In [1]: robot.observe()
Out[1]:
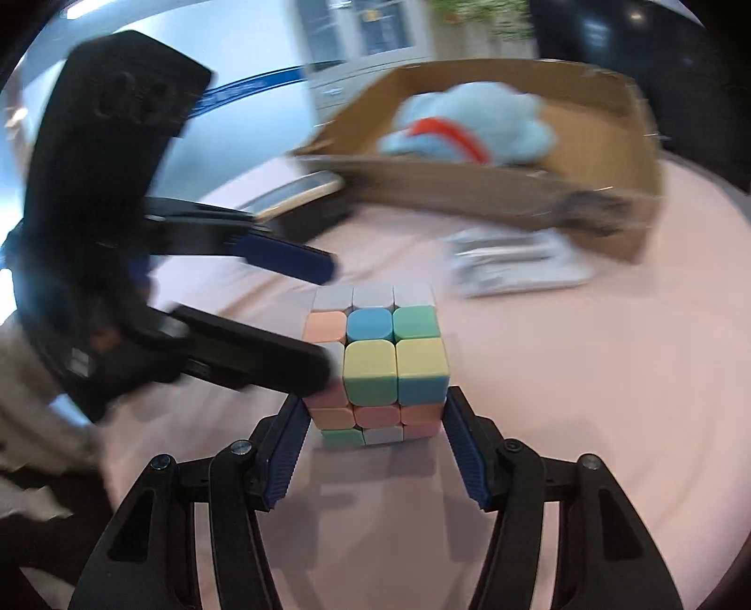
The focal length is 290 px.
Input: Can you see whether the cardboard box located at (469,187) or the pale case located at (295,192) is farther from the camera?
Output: The pale case.
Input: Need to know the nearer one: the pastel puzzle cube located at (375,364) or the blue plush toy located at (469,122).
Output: The pastel puzzle cube.
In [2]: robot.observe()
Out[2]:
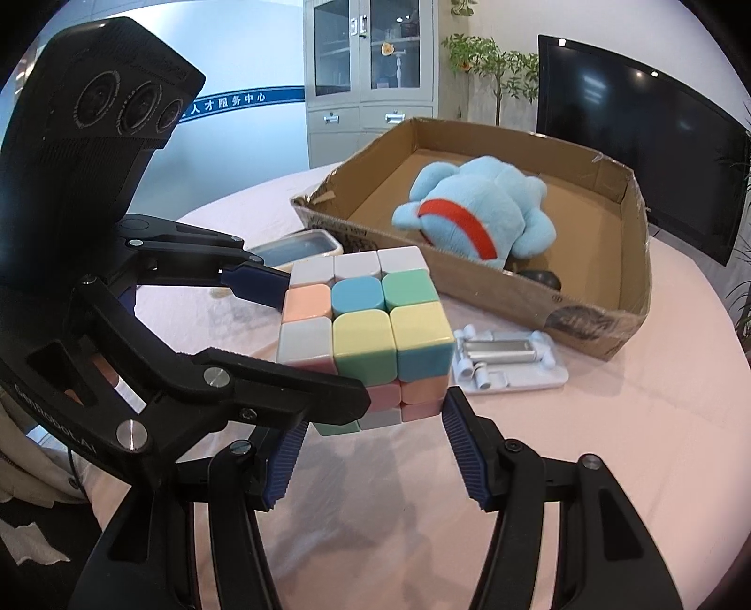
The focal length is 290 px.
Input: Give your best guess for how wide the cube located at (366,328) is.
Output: About 1.9 cm.
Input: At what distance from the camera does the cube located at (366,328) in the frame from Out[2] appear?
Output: About 8.8 cm.
